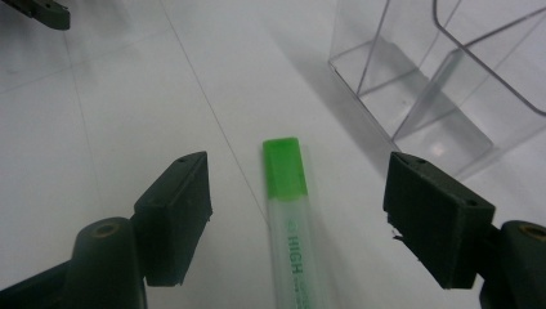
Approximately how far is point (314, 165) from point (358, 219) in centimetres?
4.4

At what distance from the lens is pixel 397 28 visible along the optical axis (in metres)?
0.144

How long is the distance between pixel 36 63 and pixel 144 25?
96 millimetres

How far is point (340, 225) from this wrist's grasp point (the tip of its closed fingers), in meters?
0.074

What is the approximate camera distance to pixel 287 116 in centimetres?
20.4

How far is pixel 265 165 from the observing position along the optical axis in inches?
7.03

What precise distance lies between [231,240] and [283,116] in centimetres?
9.3

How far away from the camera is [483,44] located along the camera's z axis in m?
0.125

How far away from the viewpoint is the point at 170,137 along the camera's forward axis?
20.2 cm

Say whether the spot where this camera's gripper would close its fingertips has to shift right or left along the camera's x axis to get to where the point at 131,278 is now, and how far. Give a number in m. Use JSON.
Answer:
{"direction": "left", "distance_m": 0.035}

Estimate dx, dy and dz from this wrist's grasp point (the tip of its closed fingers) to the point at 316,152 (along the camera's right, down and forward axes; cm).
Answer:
(2.1, -0.8, 7.8)

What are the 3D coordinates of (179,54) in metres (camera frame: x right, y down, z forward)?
(-0.079, -0.084, 0.236)

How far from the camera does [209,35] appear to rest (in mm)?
244

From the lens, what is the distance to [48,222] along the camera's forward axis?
17.9 centimetres

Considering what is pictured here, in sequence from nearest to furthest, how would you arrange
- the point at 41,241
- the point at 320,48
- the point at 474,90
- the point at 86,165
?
the point at 474,90 < the point at 41,241 < the point at 86,165 < the point at 320,48

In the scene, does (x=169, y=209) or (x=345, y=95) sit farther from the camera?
(x=345, y=95)

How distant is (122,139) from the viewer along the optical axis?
20.3 centimetres

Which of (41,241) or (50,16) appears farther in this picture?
(50,16)

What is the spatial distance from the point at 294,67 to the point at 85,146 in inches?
6.59

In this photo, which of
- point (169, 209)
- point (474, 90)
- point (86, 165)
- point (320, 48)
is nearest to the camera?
point (169, 209)

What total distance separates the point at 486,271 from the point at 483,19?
254mm

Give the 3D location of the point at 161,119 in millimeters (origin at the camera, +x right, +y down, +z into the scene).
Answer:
(-83, -26, 209)

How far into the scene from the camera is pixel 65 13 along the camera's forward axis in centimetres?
19.9

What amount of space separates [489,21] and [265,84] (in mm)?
198

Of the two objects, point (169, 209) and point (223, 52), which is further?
point (223, 52)

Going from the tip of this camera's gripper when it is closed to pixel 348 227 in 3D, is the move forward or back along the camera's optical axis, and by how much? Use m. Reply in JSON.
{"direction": "forward", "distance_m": 0.055}

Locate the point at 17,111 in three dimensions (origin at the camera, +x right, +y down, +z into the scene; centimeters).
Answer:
(-20.0, -3.4, 21.8)
